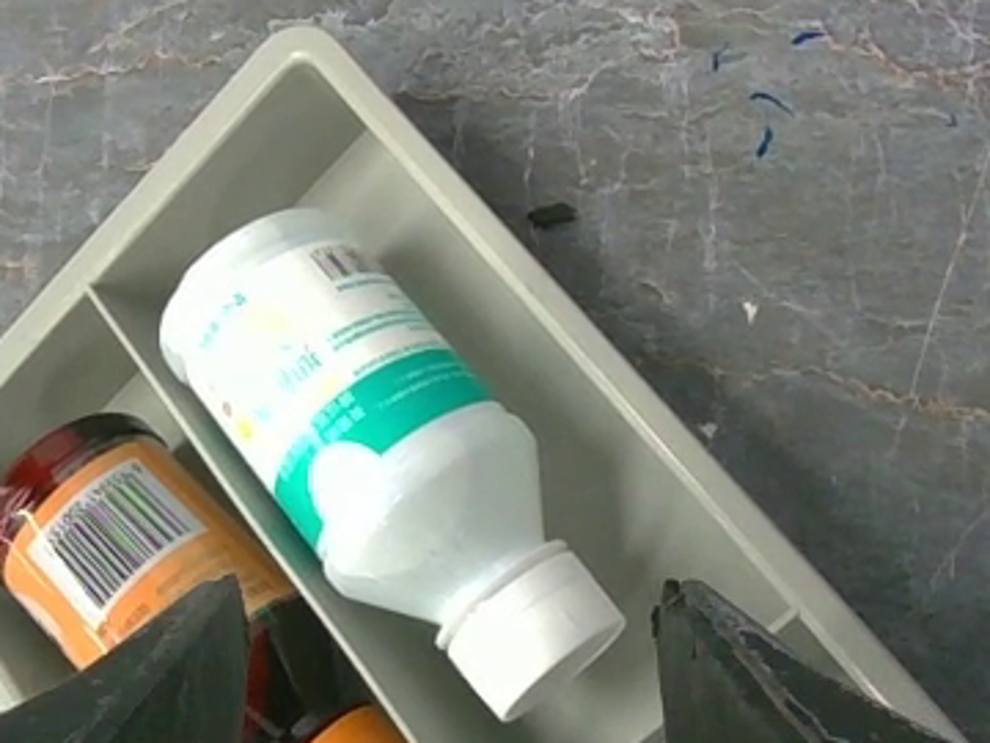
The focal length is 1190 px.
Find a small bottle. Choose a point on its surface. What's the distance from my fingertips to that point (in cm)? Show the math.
Where the fingertips would meet: pixel (449, 603), depth: about 15.0 cm
Small bottle: pixel (383, 444), depth: about 20.4 cm
Ahead = object depth - fingertip depth = 20.4 - 15.0 = 5.4 cm
Right of the fingertips: about -1.2 cm
Down from the fingertips: about -2.1 cm
Total distance = sqrt(ahead^2 + right^2 + down^2) = sqrt(5.4^2 + (-1.2)^2 + (-2.1)^2) = 5.9 cm
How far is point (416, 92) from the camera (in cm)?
26.0
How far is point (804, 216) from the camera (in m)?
0.226
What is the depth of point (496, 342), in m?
0.244
